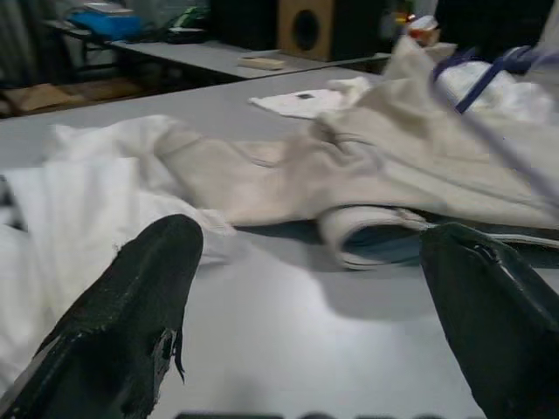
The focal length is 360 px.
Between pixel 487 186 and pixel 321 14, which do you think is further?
pixel 321 14

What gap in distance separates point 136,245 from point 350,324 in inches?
7.17

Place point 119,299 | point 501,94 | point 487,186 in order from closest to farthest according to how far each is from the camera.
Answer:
1. point 119,299
2. point 487,186
3. point 501,94

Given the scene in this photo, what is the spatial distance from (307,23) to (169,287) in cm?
109.4

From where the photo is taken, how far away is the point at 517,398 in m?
0.065

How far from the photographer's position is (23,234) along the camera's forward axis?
0.224 meters

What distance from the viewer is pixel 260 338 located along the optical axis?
0.218 m

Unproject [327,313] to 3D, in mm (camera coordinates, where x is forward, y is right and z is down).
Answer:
(237, 28, 68)

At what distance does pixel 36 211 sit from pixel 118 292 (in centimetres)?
21.5

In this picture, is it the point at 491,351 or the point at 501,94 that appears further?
the point at 501,94

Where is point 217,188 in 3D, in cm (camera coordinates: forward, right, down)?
(33.1, -6.3, -2.2)

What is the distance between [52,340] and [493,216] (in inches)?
11.86

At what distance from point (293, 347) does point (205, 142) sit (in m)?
0.215

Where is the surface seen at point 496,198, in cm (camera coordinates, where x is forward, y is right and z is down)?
(29.4, 17.5, -1.1)

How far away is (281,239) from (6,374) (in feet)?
0.642

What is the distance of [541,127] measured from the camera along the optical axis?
1.399 feet

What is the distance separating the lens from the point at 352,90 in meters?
0.670

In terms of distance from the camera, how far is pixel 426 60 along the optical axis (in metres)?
0.464

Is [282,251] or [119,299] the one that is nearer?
[119,299]

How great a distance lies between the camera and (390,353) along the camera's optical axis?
213mm

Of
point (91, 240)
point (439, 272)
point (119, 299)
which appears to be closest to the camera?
point (119, 299)

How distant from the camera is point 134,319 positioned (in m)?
0.063

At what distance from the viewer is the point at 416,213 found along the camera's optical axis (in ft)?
0.919
